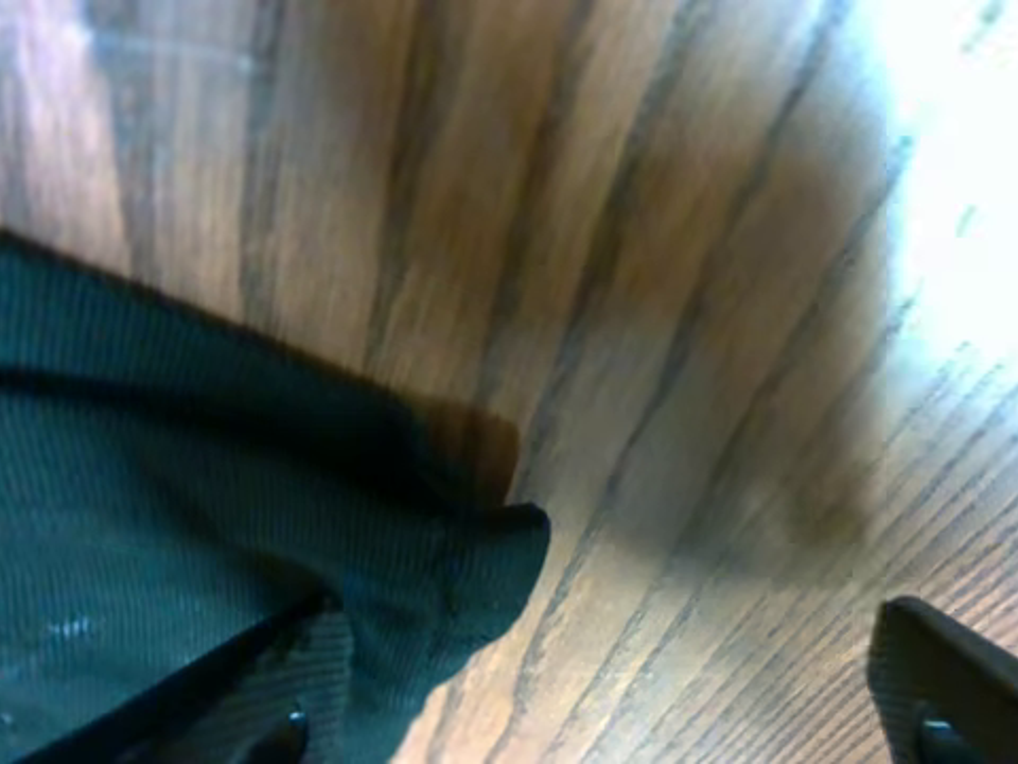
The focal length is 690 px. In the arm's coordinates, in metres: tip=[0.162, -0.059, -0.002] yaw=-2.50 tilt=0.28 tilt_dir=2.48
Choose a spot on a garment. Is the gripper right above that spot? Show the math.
Garment: at (187, 480)
Where the gripper would land: (603, 580)
Error right in the image ≈ -0.048 m
Error up in the image ≈ 0.028 m
Image right, in the arm's axes = (cos(yaw), sin(yaw)) = (cos(-2.50), sin(-2.50)) = (-0.801, -0.598)
Image up, in the arm's axes = (-sin(yaw), cos(yaw)) = (0.598, -0.801)
Move = error right × image right + error up × image up = -0.048 × (-0.801, -0.598) + 0.028 × (0.598, -0.801) = (0.055, 0.006) m
Goal = tip + move = (0.162, -0.059) + (0.055, 0.006) = (0.217, -0.053) m
Distance to move = √(0.055² + 0.006²) = 0.055 m
Lined up (within 0.02 m)? 0.055 ≥ 0.02, so no
